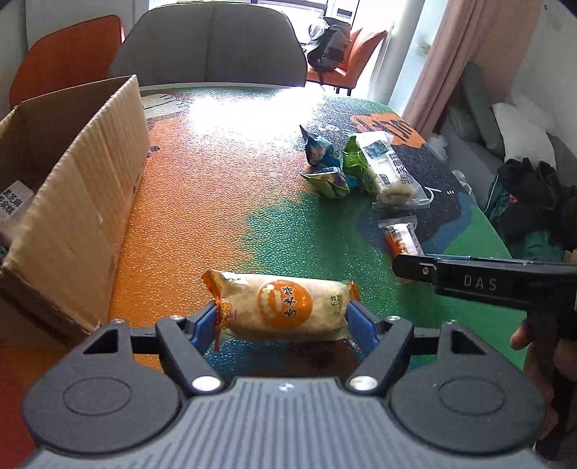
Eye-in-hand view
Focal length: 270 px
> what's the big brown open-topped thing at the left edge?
it's a cardboard box.
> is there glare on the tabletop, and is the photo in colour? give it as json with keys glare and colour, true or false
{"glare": true, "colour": true}
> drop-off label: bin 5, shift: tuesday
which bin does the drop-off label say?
the drop-off label says bin 5.
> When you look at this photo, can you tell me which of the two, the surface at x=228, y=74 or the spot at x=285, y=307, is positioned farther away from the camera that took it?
the surface at x=228, y=74
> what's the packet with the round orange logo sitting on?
the colourful tabletop
